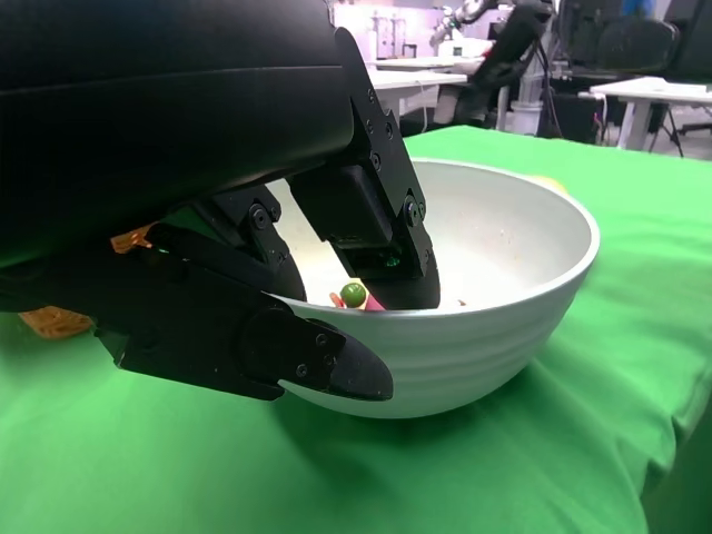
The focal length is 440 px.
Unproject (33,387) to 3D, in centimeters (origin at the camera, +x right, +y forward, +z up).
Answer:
(-19.0, 24.8, -6.9)

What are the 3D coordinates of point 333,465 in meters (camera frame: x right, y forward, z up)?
(-0.014, 0.204, -0.093)

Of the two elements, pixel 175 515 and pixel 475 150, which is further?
pixel 475 150

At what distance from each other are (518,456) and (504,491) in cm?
2.2

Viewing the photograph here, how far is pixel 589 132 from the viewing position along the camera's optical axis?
9.794 ft

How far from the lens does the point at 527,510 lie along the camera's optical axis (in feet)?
0.60

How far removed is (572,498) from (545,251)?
4.76 inches

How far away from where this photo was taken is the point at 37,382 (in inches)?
9.92

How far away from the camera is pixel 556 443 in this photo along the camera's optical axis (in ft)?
0.70

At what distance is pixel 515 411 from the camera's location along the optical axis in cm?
23.2

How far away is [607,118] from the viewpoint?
3.02m

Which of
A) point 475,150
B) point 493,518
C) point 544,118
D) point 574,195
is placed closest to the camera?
point 493,518

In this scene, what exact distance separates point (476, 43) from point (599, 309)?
312.0cm

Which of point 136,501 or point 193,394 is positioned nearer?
point 136,501

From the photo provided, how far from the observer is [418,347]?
0.473ft

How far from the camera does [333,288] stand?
0.29 metres

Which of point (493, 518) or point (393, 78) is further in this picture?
point (393, 78)

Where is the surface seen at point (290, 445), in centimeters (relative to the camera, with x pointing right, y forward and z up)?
(-3.6, 21.4, -8.7)

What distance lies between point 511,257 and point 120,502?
234 millimetres

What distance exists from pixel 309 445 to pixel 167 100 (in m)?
0.19

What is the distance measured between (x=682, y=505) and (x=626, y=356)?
0.10 m

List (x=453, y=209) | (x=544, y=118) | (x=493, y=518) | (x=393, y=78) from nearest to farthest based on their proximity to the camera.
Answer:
(x=493, y=518) < (x=453, y=209) < (x=393, y=78) < (x=544, y=118)

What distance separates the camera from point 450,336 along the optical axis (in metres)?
0.14
